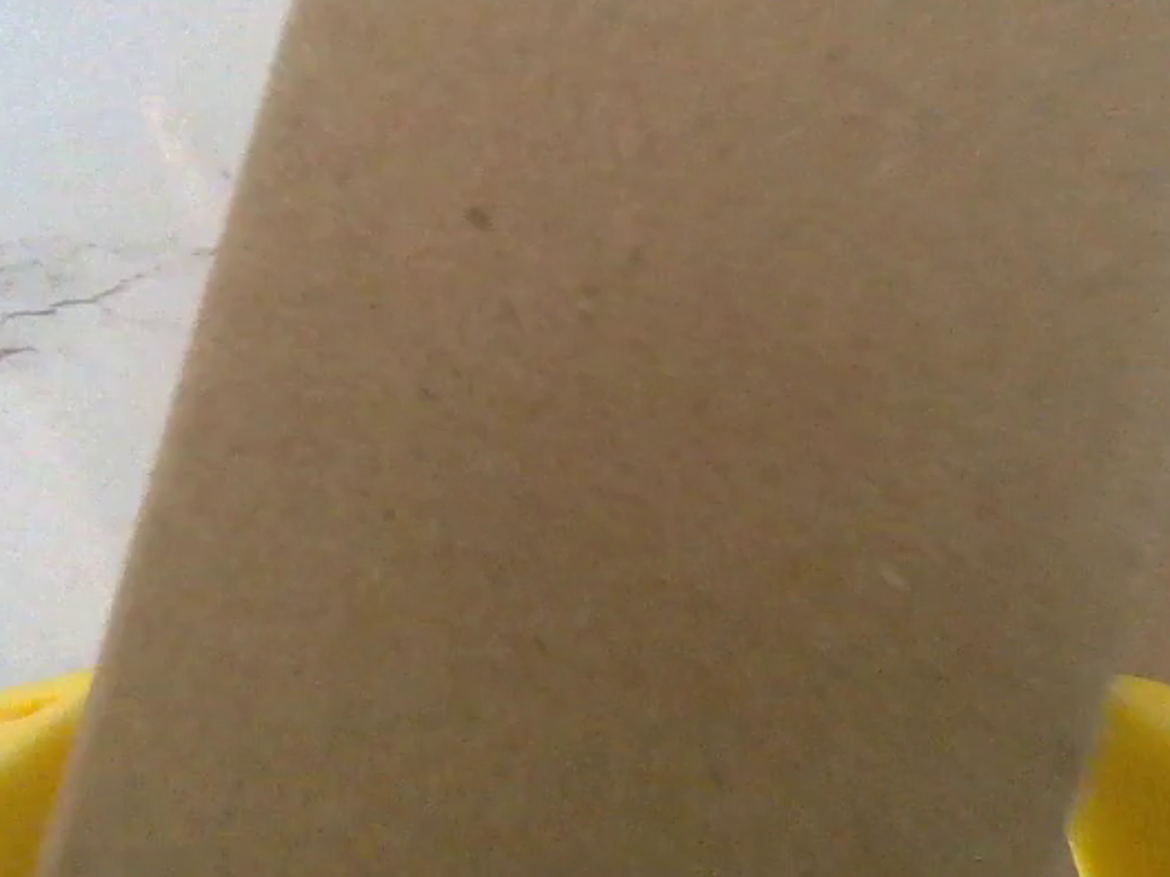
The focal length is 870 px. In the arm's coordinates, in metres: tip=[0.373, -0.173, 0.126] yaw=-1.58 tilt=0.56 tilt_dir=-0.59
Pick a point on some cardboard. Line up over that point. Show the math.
Cardboard: pixel (664, 507)
Going straight down, the gripper lands at: (614, 717)
Error right in the image ≈ -0.008 m (measured parallel to the ground, though from here the point appears right of the landing spot)
Error up in the image ≈ 0.028 m
Image right, in the arm's axes = (cos(yaw), sin(yaw)) = (cos(-1.58), sin(-1.58)) = (-0.009, -1.000)
Image up, in the arm's axes = (-sin(yaw), cos(yaw)) = (1.000, -0.009)
Move = error right * image right + error up * image up = -0.008 * (-0.009, -1.000) + 0.028 * (1.000, -0.009) = (0.028, 0.008) m
Target = tip + move = (0.373, -0.173) + (0.028, 0.008) = (0.401, -0.165) m
Length of the move = sqrt(0.028^2 + 0.008^2) = 0.029 m
Already lined up (within 0.02 m)? 0.029 >= 0.02, so no
